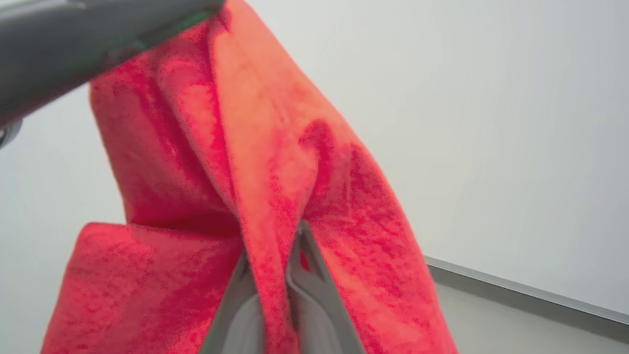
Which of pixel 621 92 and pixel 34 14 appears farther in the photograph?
pixel 621 92

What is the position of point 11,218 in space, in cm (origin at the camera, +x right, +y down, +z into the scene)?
(-41.2, 5.6, 42.3)

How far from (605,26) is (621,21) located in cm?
1.5

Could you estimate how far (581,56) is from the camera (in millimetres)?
462

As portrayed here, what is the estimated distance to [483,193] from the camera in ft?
1.936

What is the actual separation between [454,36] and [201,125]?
0.501m

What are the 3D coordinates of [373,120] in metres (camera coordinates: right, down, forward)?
(0.097, -0.094, 0.614)

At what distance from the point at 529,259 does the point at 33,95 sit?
0.689 meters

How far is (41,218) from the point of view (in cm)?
45.9

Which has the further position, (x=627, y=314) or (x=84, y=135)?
(x=627, y=314)

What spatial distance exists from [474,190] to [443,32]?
24.6 centimetres

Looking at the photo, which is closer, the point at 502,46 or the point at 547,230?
the point at 502,46

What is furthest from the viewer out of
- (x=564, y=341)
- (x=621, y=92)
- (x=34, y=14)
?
(x=564, y=341)

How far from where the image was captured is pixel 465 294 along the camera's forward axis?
721 mm

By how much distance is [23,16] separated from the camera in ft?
0.196

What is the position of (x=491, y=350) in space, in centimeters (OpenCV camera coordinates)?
(29.6, 29.2, 61.3)

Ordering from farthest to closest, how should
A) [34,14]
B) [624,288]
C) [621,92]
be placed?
1. [624,288]
2. [621,92]
3. [34,14]

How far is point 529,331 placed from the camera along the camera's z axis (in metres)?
0.645

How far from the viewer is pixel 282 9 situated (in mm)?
594

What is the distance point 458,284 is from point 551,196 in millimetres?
276

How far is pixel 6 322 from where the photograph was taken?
0.435 metres

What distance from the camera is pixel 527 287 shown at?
62.6 centimetres

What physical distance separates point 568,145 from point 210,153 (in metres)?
0.553
